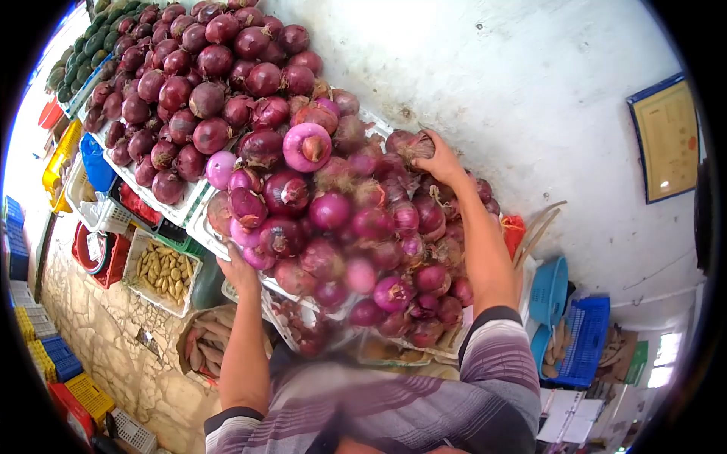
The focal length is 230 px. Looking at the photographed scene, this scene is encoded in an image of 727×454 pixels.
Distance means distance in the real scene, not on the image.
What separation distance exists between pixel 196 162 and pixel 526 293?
4.611 feet

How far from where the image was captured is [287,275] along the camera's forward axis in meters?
0.47

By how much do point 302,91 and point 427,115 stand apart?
0.37 metres

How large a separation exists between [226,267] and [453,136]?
2.399 ft

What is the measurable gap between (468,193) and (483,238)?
0.10m

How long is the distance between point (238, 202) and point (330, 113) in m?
0.28

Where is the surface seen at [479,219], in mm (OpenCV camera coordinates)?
(240, 1, 415)

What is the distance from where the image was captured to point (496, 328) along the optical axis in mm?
259

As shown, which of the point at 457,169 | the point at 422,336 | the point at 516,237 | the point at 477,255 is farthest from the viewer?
the point at 516,237

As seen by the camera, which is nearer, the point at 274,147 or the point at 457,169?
the point at 274,147

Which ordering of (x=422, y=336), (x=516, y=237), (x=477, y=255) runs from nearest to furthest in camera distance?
(x=477, y=255), (x=422, y=336), (x=516, y=237)

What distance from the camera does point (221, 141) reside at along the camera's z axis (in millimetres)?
400

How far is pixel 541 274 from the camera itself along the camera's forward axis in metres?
0.88

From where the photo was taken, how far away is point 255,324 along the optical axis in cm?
40.0

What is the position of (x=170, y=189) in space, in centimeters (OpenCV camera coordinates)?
(-41.0, -6.5, 38.1)

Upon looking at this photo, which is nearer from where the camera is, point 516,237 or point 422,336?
point 422,336

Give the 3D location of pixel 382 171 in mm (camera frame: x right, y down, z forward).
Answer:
(66, -127, 615)

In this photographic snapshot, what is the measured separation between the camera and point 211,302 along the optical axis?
1.02 metres

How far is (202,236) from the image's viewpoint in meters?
0.44

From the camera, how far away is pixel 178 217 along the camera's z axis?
1.367ft

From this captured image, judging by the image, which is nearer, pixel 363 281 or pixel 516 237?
pixel 363 281

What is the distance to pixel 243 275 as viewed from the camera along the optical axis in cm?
43.5

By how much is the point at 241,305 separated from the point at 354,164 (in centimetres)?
41.6
